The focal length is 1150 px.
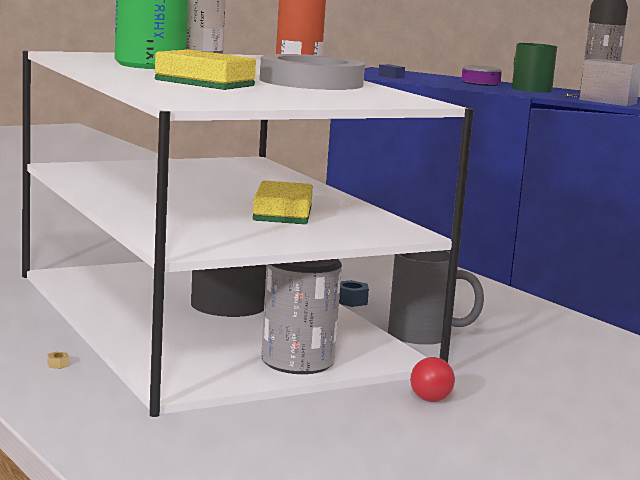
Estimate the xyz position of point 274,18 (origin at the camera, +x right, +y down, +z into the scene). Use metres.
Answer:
(-0.189, -0.918, 4.761)

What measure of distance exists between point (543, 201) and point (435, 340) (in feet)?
3.23

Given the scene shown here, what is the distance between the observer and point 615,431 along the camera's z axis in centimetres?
106.4

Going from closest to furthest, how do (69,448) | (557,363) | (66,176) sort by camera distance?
1. (69,448)
2. (557,363)
3. (66,176)

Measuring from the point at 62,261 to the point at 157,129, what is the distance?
128.85 inches

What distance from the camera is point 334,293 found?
112.0 centimetres

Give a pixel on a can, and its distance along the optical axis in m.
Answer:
(301, 315), 1.108 m

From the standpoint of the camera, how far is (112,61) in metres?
1.29

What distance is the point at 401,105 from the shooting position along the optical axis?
1097 millimetres

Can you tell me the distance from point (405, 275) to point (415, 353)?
9.1 centimetres

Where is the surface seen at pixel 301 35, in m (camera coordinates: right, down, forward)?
(-0.021, -0.228, 1.281)

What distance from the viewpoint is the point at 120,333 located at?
47.50 inches

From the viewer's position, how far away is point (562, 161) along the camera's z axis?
2.16 meters

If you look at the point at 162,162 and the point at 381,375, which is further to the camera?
the point at 381,375

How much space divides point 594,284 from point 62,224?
107.1cm

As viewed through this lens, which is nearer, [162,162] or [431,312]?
[162,162]

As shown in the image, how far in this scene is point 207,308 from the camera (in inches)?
50.64

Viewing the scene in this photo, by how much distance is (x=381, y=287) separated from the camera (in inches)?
57.59
